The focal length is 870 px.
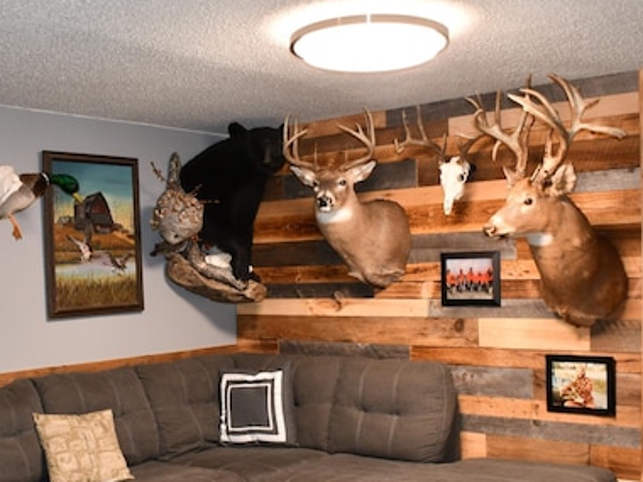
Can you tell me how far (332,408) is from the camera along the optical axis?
15.2 feet

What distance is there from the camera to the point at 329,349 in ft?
16.8

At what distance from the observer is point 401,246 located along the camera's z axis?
15.3 ft

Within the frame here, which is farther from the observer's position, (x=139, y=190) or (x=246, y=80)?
(x=139, y=190)

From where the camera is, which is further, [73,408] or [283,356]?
[283,356]

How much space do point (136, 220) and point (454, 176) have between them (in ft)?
5.88

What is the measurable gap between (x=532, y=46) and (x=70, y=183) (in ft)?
7.84

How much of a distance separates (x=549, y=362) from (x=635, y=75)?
1.38m

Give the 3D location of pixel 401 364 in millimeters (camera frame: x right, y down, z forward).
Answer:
(418, 645, 4561)

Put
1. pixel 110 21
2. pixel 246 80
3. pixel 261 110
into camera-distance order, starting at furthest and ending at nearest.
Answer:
pixel 261 110 > pixel 246 80 > pixel 110 21

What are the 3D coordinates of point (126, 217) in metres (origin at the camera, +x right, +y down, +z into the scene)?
(-1.09, -0.13, 4.82)

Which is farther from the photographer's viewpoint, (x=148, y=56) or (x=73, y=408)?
(x=73, y=408)

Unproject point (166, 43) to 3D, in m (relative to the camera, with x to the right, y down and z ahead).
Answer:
(-0.57, -0.73, 3.23)

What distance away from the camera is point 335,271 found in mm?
5084

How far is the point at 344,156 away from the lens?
5010mm

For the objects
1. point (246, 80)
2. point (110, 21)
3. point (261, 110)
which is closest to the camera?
point (110, 21)

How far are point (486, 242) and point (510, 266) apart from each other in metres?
0.17

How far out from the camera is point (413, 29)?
2.95 meters

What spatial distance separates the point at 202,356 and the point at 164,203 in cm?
96

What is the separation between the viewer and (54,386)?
4.07 m

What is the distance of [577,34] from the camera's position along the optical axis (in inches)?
132

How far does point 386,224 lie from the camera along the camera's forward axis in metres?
4.60

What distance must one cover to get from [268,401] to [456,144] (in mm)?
1677
